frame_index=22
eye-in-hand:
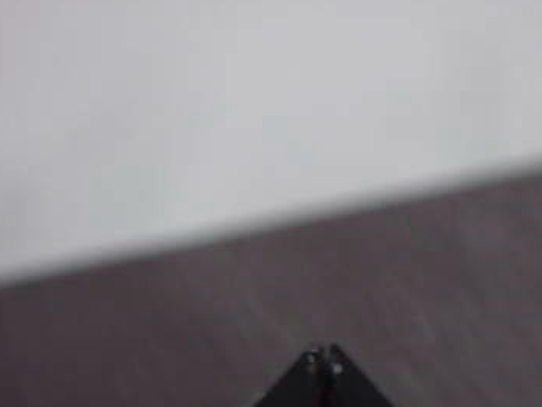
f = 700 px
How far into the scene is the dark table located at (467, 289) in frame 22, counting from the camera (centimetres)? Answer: approx. 83.3 cm
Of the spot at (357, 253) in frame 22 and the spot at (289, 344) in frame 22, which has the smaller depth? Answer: the spot at (289, 344) in frame 22
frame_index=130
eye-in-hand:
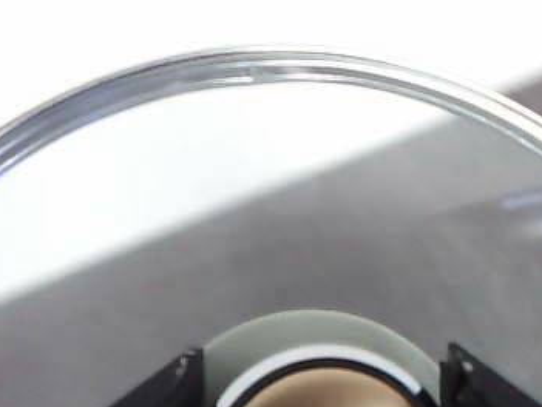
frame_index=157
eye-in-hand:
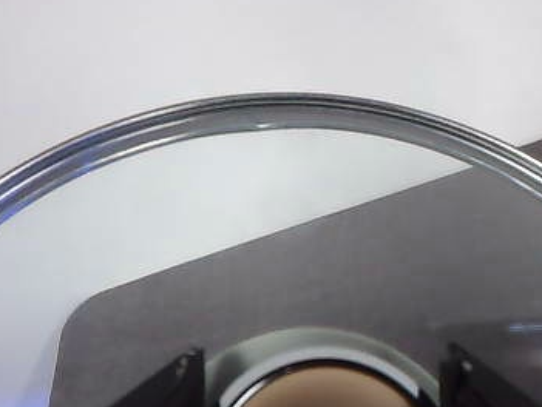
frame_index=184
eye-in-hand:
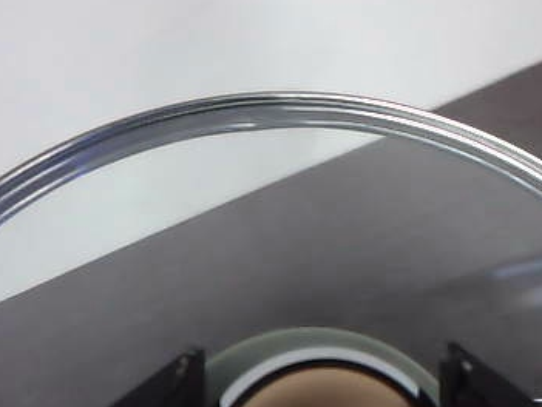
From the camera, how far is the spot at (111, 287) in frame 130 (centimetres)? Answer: approx. 76.5 cm
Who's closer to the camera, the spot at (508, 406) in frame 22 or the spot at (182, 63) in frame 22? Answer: the spot at (508, 406) in frame 22
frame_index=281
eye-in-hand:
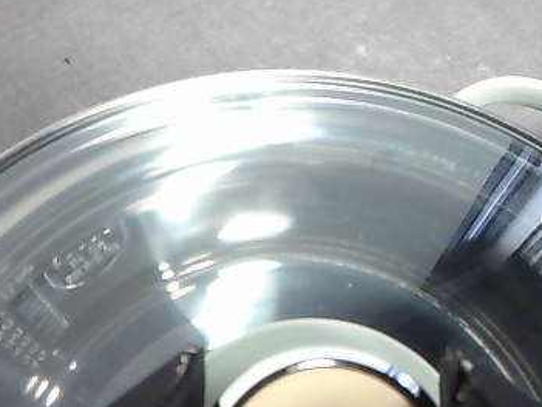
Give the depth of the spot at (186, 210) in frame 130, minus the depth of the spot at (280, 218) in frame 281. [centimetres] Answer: 57.5 cm
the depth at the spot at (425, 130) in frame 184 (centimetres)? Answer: approx. 17.6 cm
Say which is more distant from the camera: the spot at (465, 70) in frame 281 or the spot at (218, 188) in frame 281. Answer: the spot at (465, 70) in frame 281
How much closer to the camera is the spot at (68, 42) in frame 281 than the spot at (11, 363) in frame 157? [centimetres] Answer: 41.9 cm
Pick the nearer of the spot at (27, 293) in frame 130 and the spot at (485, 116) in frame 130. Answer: the spot at (485, 116) in frame 130
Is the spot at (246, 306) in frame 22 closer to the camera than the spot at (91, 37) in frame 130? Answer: no
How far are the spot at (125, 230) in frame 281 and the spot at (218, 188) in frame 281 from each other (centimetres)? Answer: approx. 2.9 cm
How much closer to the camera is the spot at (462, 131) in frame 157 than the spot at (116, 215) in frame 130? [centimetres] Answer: 59.8 cm
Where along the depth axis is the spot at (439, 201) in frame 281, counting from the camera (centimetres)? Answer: approx. 21.0 cm
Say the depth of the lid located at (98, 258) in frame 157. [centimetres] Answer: approx. 77.6 cm
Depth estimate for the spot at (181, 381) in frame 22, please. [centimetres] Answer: approx. 69.0 cm
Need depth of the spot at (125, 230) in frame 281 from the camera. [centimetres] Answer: approx. 20.5 cm
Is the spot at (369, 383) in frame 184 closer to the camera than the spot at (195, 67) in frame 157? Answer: yes
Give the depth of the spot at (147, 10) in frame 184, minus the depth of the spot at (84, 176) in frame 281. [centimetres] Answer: 39.7 cm
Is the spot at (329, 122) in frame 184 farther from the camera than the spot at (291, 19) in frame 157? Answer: no
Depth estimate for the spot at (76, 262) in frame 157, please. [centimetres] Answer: approx. 77.3 cm
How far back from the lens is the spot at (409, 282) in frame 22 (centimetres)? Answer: approx. 84.2 cm
